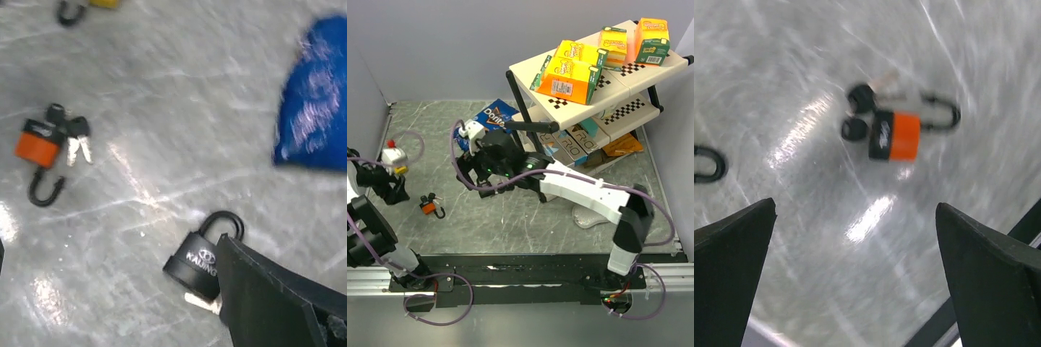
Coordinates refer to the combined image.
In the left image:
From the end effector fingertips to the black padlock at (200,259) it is 22.8 cm.
